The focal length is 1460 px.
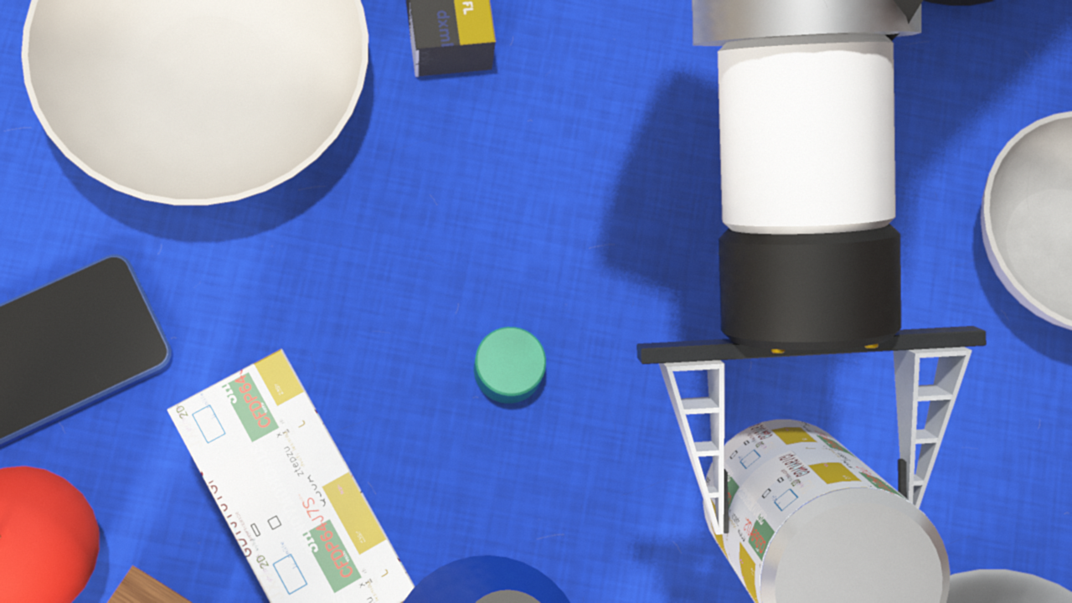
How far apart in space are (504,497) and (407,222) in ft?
0.521

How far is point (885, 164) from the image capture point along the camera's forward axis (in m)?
0.521

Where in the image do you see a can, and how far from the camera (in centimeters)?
(822, 523), 49.5 centimeters

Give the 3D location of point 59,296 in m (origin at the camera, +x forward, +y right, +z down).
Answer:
(0.759, -0.247, -0.003)

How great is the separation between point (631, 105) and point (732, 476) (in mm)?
309

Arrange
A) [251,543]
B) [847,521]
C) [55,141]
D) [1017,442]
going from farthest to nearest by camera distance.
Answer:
[1017,442], [55,141], [251,543], [847,521]

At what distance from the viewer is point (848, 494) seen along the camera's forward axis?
1.630 ft

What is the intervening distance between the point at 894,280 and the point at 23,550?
1.332 feet

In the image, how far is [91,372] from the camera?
0.750 meters

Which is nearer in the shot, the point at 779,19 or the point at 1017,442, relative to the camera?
the point at 779,19

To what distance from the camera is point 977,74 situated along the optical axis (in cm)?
85.1

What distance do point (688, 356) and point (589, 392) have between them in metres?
0.241

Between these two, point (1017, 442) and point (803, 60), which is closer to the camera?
point (803, 60)

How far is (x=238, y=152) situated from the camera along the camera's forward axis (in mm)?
793

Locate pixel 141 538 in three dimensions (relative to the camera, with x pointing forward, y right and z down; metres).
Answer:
(0.737, -0.198, 0.120)

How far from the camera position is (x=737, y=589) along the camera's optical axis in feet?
2.483

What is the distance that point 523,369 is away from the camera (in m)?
0.757

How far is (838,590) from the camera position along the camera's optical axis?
0.498 m
